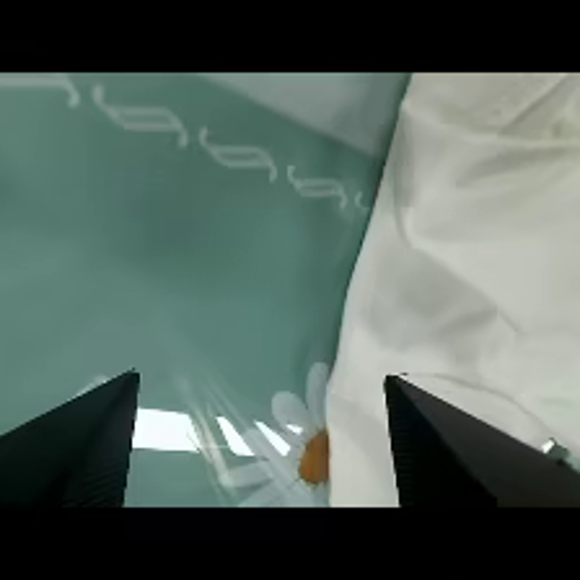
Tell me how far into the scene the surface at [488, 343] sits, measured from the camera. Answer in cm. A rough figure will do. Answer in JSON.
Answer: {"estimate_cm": 34}
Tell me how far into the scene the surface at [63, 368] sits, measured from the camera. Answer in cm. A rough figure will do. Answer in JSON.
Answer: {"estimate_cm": 21}
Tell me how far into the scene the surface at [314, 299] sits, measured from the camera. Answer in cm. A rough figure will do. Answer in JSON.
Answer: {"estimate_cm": 25}
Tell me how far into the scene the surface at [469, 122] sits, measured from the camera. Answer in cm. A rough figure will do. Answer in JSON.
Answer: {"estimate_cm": 26}
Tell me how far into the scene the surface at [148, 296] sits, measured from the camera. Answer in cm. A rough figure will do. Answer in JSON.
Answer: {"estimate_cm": 21}
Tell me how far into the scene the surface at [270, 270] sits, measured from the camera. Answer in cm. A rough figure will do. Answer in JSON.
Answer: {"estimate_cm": 23}
